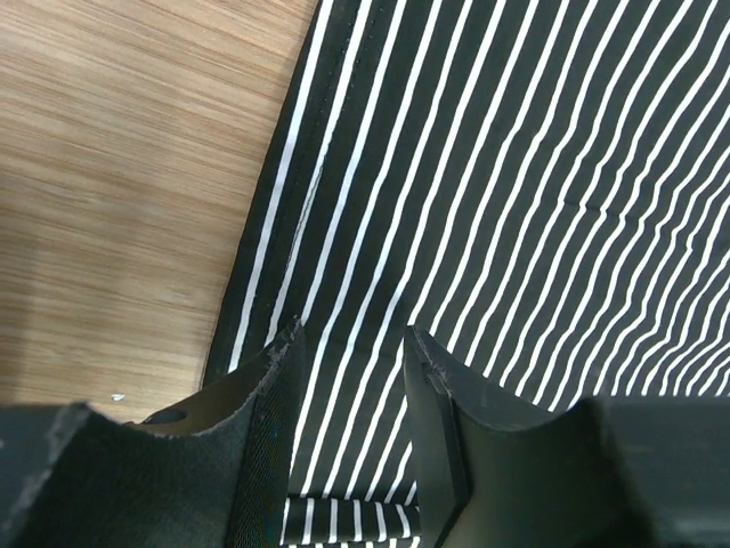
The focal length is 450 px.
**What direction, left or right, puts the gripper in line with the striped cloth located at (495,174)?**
With the gripper as reference, the striped cloth located at (495,174) sits to the right.

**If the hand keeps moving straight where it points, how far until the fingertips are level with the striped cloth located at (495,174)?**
In the pointing direction, the distance still to close between the jaws and the striped cloth located at (495,174) is 4.3 centimetres.

